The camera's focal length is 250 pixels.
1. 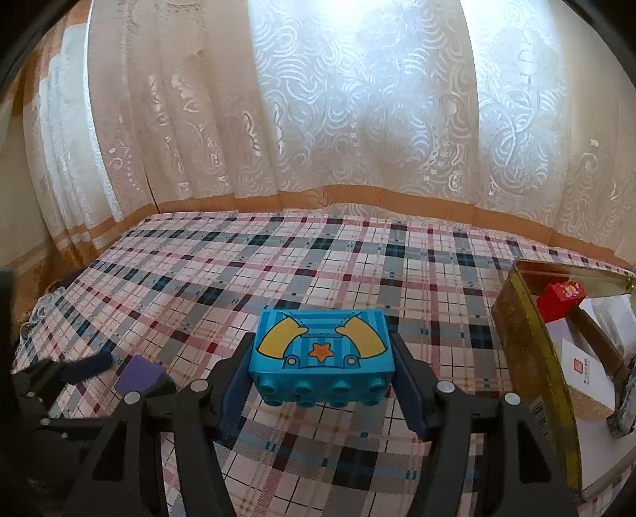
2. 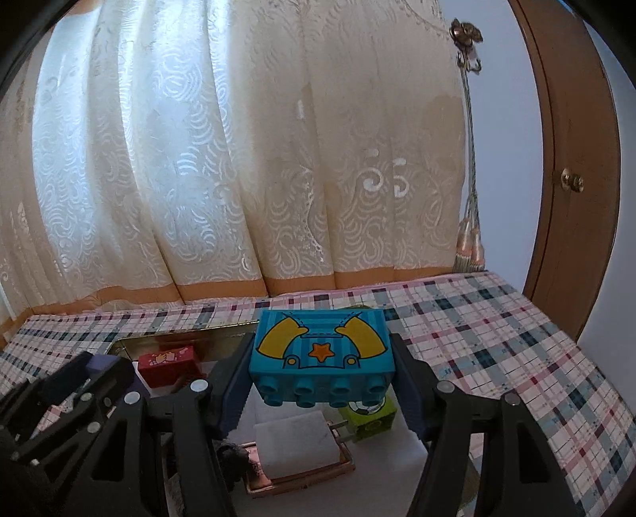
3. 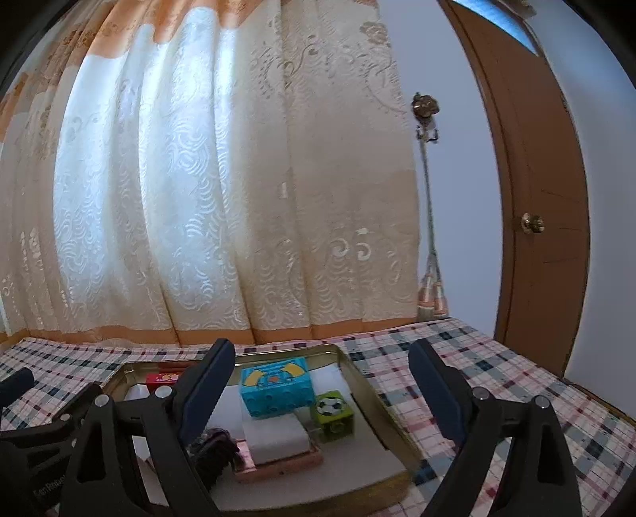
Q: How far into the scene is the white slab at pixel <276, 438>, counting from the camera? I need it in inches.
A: 6.1
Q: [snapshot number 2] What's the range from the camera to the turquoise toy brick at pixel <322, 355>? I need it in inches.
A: 4.0
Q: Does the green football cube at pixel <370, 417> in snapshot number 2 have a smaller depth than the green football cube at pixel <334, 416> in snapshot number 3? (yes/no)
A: Yes
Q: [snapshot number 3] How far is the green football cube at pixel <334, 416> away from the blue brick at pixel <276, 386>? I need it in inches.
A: 2.2
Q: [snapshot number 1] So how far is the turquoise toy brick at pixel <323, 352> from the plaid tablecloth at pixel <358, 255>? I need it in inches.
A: 6.9
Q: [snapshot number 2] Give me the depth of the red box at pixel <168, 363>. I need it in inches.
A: 7.3
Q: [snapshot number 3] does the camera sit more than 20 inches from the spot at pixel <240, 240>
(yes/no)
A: No
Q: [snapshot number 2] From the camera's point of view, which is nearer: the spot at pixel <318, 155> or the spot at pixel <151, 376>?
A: spot at pixel <151, 376>
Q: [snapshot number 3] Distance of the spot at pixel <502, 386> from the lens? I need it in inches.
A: 8.7
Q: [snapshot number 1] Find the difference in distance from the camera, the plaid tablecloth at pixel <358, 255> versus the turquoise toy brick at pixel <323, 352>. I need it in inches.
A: 6.3
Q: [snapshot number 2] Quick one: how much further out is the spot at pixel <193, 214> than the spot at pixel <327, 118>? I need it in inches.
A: 1.6
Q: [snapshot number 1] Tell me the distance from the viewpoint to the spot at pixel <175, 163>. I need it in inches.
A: 13.9
